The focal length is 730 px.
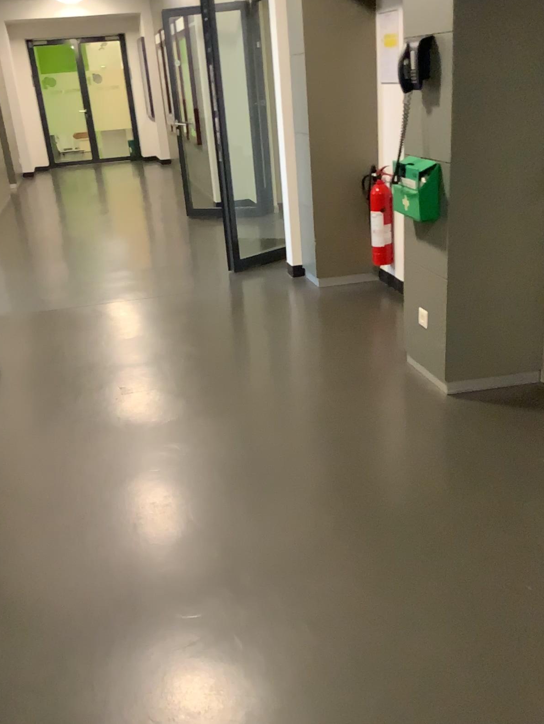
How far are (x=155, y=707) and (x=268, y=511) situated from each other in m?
0.93

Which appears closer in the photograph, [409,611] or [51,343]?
[409,611]

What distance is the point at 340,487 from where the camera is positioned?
110 inches

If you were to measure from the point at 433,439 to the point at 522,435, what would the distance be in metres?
0.38

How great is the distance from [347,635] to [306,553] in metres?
0.42

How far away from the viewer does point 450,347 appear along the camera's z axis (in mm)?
3391

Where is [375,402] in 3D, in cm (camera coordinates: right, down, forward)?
(49, 19, 349)

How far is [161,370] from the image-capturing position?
13.3 feet

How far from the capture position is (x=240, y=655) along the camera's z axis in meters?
2.01

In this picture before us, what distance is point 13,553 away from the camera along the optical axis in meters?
2.56

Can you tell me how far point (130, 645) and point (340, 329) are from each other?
2.71 metres

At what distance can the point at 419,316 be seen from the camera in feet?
12.0

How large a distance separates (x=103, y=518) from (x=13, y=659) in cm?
71

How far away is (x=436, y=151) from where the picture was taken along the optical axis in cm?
325

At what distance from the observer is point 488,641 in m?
1.98

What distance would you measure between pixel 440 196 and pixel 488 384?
0.94 metres

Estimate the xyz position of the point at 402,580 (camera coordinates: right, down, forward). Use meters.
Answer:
(0.41, 0.68, 2.25)

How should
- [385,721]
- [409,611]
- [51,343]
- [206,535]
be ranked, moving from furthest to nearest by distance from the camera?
1. [51,343]
2. [206,535]
3. [409,611]
4. [385,721]

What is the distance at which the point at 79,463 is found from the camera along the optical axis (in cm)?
314

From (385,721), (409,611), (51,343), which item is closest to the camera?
(385,721)

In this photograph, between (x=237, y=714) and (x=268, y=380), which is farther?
(x=268, y=380)

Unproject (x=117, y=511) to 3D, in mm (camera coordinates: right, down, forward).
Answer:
(-586, 568, 2761)

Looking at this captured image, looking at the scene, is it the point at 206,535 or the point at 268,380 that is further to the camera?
the point at 268,380
